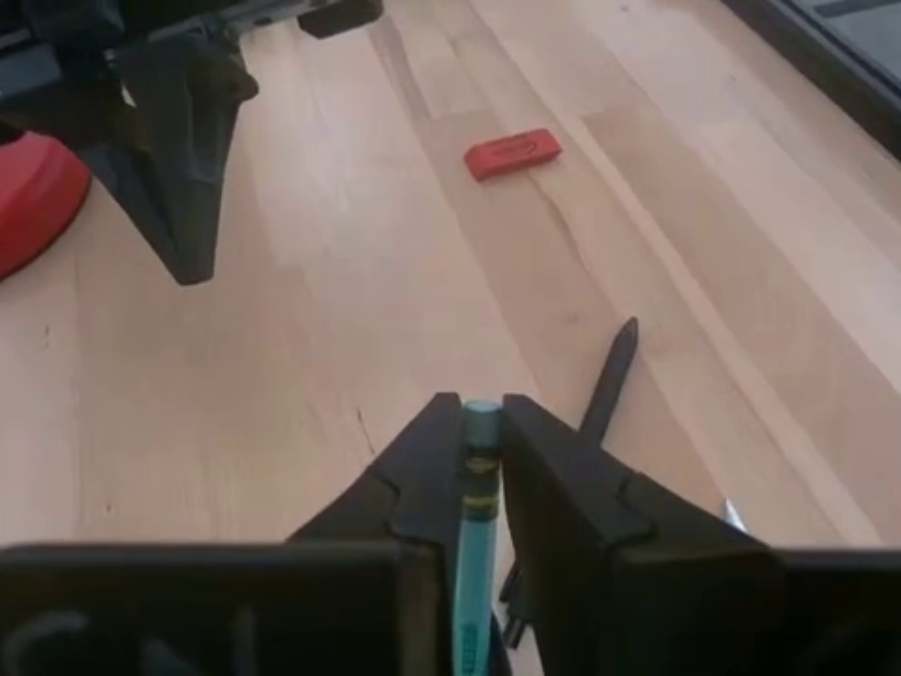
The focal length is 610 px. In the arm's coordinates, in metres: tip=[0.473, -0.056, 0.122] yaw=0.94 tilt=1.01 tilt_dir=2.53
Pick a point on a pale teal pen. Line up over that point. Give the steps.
Pale teal pen: pixel (479, 492)
Going straight down, the gripper lands at: (465, 615)
Error right in the image ≈ -0.001 m
Error up in the image ≈ -0.009 m (as if seen from straight overhead; perspective puts the point's pixel above the landing spot)
Image right, in the arm's axes = (cos(yaw), sin(yaw)) = (cos(0.94), sin(0.94)) = (0.590, 0.808)
Image up, in the arm's axes = (-sin(yaw), cos(yaw)) = (-0.808, 0.590)
Move = error right · image right + error up · image up = -0.001 · (0.590, 0.808) + (-0.009) · (-0.808, 0.590) = (0.007, -0.006) m
Target = tip + move = (0.473, -0.056) + (0.007, -0.006) = (0.480, -0.062) m
Length of the move = √(0.007² + (-0.006)²) = 0.009 m
Lined up already (within 0.02 m)? 0.009 < 0.02, so yes
